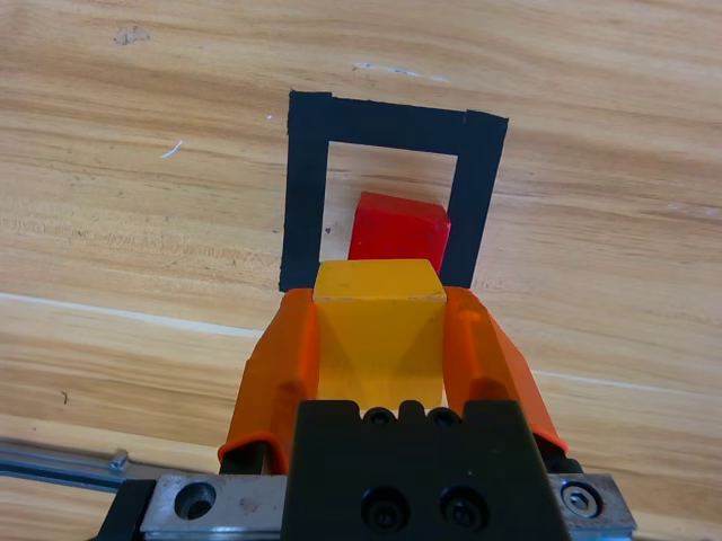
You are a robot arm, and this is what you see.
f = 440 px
Of the yellow cube @ <377, 328> and the red cube @ <397, 228>, the more distant from the viewpoint is the red cube.
The distance from the camera to the tape square @ <302, 191> is 0.22 m.
For pixel <482, 497> versus pixel <667, 246>, closer to the camera is pixel <482, 497>.
Of pixel <517, 89> and pixel <429, 485>, the lower depth value goes to pixel <429, 485>.
The photo places pixel <389, 162> at a depth of 0.22 m.
